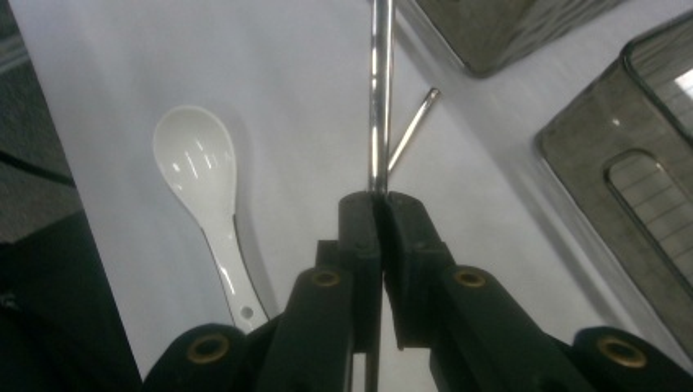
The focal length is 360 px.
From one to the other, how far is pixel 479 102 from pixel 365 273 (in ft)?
0.58

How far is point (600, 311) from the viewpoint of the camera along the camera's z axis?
0.586 ft

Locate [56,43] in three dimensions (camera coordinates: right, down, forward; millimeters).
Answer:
(-190, -100, 232)

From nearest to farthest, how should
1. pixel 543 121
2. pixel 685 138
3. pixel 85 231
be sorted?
pixel 685 138 → pixel 543 121 → pixel 85 231

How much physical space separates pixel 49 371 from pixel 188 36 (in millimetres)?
242

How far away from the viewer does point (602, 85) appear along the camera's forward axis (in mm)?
142

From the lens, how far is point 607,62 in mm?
214

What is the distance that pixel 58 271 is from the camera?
10.97 inches

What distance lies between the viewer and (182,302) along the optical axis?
0.19 m

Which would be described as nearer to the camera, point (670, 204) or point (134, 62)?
point (670, 204)

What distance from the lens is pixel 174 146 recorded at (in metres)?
0.19

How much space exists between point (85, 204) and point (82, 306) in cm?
10.0

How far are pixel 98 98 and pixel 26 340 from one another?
177 mm

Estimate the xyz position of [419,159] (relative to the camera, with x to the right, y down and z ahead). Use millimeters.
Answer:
(42, -21, 203)

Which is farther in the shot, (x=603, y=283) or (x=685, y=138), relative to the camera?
(x=603, y=283)

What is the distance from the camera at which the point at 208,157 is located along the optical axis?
194 millimetres

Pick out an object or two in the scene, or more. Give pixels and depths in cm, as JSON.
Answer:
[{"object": "white ceramic spoon", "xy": [201, 172], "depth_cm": 19.4}]

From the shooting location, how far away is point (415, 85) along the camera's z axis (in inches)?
8.45
